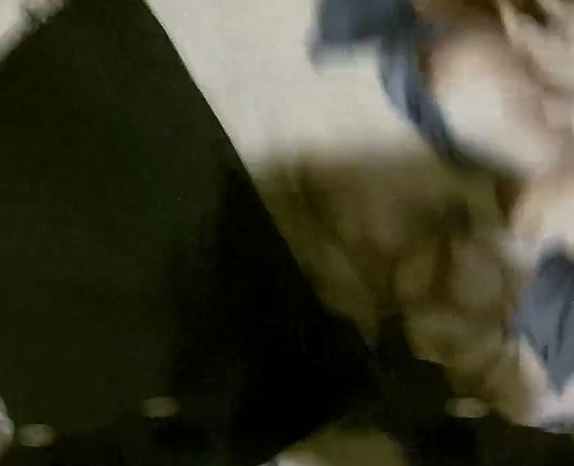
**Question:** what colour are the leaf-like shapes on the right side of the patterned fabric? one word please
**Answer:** blue

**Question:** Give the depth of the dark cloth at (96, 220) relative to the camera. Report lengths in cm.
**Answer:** around 19.1 cm

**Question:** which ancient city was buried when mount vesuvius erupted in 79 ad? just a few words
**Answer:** pompeii, in roman italy

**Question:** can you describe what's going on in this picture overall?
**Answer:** it's a blurry close-up with a big, very dark, flat-looking thing covering much of the left side. behind it is a pale surface with a floral-looking pattern, partly in shadow. a few small pale spots show up near the bottom.

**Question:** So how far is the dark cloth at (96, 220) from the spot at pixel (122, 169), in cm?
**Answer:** around 2.9 cm

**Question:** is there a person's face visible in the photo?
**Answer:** no, there's no face in view.

